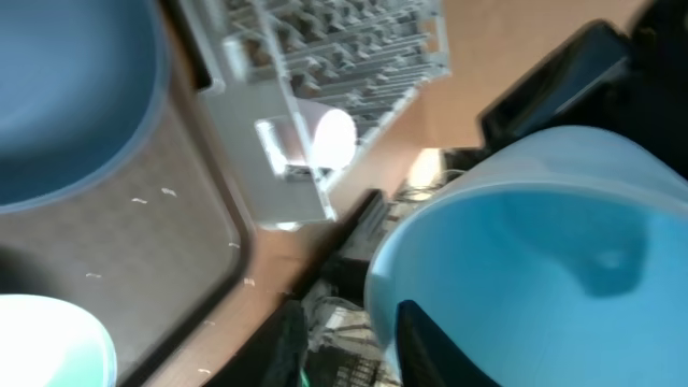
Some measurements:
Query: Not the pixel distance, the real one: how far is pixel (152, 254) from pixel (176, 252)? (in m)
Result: 0.023 m.
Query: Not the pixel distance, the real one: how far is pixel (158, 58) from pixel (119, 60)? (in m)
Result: 0.029 m.
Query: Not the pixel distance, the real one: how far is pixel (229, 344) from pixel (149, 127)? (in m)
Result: 0.230 m.
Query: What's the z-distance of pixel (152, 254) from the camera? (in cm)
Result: 28.7 cm.
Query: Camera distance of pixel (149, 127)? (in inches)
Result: 11.2 in.
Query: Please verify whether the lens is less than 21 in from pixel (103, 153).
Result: Yes.
